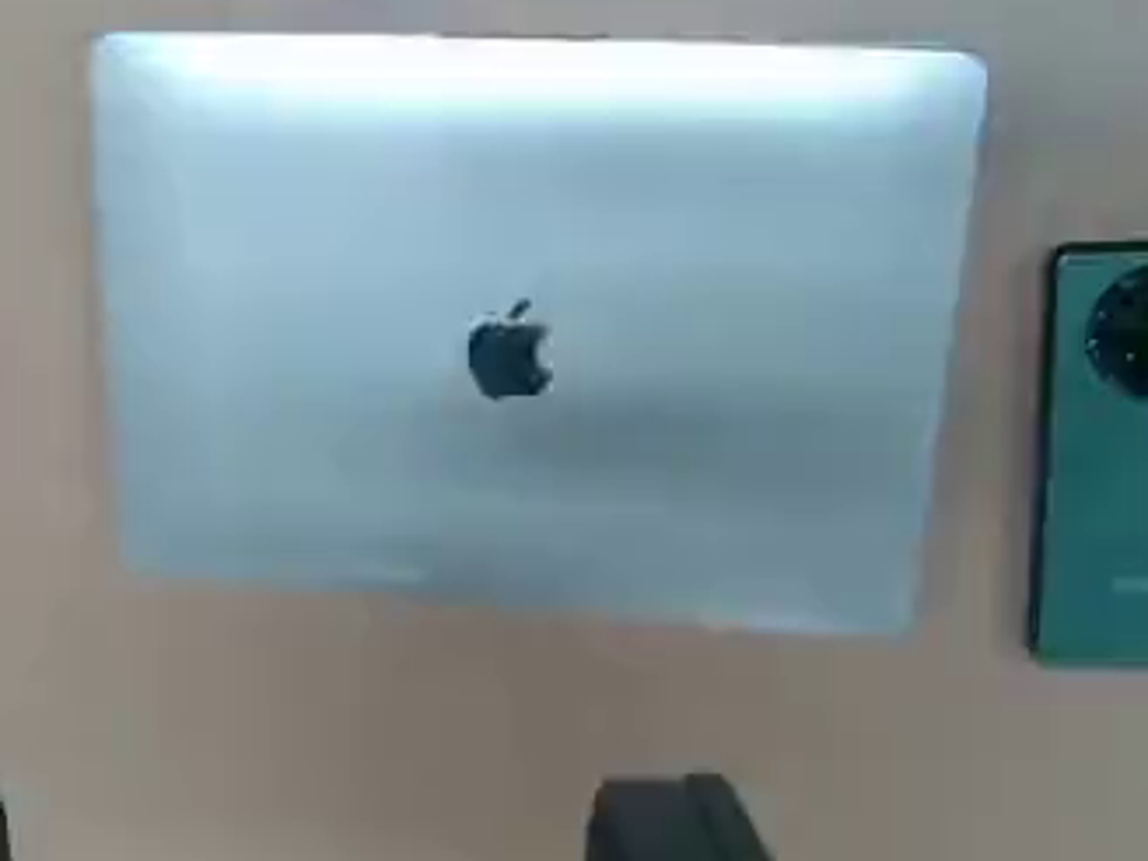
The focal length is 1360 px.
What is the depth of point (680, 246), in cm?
47.7
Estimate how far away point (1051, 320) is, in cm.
47.0
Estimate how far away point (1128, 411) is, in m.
0.470
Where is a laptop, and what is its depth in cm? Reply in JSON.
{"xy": [519, 323], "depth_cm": 49.5}
